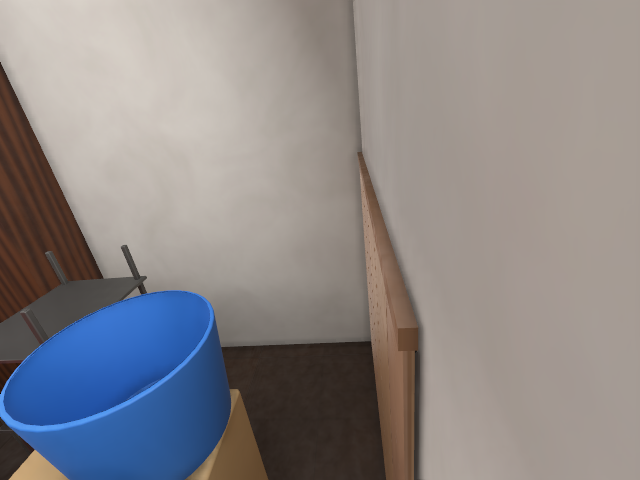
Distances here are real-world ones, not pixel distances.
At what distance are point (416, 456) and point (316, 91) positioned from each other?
3.676ft

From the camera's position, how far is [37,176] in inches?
50.10

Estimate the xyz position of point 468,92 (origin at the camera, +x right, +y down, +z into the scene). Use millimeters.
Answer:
(61, -61, 125)

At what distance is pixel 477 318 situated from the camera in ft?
0.444

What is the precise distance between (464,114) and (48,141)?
170.9 cm

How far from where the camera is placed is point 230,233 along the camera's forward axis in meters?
1.400

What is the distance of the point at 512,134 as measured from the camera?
0.309 feet

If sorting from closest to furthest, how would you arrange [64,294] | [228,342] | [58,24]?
1. [64,294]
2. [58,24]
3. [228,342]

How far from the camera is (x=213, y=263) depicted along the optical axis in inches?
58.07

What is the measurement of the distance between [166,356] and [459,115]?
77.4 centimetres

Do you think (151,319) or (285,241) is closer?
(151,319)

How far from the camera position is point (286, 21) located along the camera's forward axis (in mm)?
1045

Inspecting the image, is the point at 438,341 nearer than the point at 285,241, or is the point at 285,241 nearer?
the point at 438,341

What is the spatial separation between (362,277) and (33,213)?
1417 millimetres

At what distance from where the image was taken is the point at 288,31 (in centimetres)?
105.7

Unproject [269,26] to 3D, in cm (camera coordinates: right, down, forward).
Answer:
(-17.5, -74.0, 105.5)

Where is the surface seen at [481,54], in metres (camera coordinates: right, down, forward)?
(0.059, -0.068, 0.111)

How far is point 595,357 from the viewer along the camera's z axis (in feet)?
0.222

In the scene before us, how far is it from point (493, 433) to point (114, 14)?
59.78 inches

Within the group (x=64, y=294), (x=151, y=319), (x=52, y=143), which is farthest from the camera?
(x=52, y=143)

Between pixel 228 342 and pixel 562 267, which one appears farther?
pixel 228 342

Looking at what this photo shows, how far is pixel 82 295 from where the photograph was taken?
99.1cm

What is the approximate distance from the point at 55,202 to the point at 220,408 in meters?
1.345
